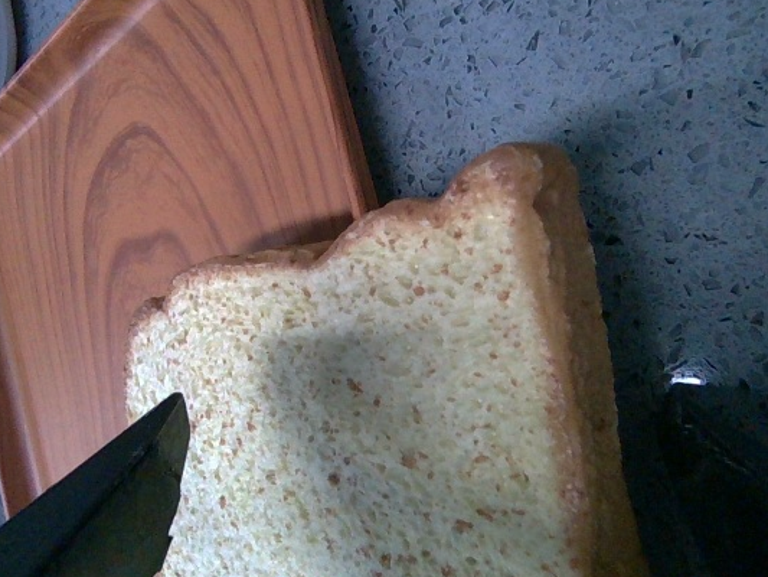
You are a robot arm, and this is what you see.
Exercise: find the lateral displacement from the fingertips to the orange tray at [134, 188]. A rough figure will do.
Left: 3 inches.

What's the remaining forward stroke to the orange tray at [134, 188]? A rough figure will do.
4 inches.

